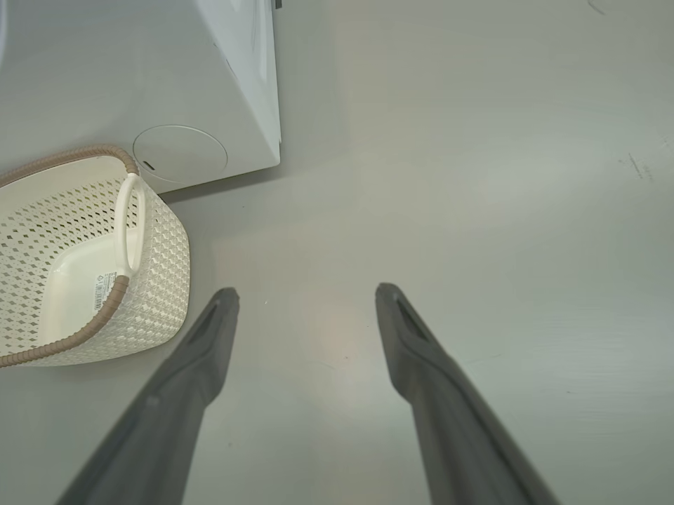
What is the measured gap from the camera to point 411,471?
337 millimetres

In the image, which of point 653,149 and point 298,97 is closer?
point 653,149

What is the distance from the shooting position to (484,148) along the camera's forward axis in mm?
473

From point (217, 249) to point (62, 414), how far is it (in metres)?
0.31

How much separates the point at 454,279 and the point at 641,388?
201mm

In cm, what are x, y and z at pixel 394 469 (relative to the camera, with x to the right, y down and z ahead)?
(5.9, 22.0, 34.0)

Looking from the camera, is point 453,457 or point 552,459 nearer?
point 453,457

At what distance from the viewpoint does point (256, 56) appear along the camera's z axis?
0.46 m

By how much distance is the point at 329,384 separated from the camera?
38.3cm

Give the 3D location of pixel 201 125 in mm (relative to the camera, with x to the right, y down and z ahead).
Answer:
(-152, -142, 391)

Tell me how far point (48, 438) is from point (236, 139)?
46.7cm

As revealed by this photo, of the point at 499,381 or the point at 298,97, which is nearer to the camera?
the point at 499,381

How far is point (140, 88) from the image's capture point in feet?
1.10

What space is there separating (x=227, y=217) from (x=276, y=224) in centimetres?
7.8

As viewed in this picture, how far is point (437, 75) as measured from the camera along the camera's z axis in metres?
0.54

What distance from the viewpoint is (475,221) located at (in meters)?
0.43

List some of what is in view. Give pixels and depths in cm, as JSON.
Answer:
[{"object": "white washing machine", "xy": [241, 71], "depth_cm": 36.8}]

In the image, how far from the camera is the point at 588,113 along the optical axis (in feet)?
1.54
